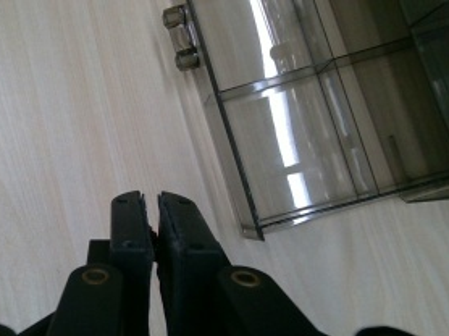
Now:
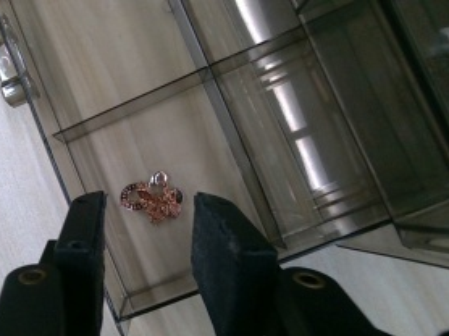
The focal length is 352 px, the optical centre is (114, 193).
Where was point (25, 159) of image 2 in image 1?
[174, 114]
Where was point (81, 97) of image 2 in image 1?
[223, 74]
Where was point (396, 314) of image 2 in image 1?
[444, 260]
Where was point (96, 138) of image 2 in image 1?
[231, 105]
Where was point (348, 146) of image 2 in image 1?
[418, 133]
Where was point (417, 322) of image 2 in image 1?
out of view
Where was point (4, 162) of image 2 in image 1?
[157, 114]
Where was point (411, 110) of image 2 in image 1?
on the gripper
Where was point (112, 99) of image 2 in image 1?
[246, 78]
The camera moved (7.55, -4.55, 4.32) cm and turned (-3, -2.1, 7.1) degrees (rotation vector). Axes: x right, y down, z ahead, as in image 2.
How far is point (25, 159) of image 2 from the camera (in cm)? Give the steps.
In image 1: (174, 114)
Lens distortion: small
With the camera's turn undone = (174, 114) rotated by (3, 2.1, -7.1) degrees = (177, 86)
Shift in x = 177 − 25 = 152 px
Pixels from centre = 177 − 114 = 63 px
Depth = (focal length × move right − pixels from centre × move ahead) ÷ shift = (352 × 7.55 − 63 × 4.32) ÷ 152 = (2657.6 − 272.16) ÷ 152 = 2385.44 ÷ 152 = 15.7 cm
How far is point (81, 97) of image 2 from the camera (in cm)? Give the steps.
In image 1: (223, 74)
Lens distortion: small
With the camera's turn undone = (223, 74) rotated by (3, 2.1, -7.1) degrees = (222, 38)
Shift in x = 222 − 81 = 141 px
Pixels from centre = 222 − 114 = 108 px
Depth = (focal length × move right − pixels from centre × move ahead) ÷ shift = (352 × 7.55 − 108 × 4.32) ÷ 141 = (2657.6 − 466.56) ÷ 141 = 2191.04 ÷ 141 = 15.5 cm
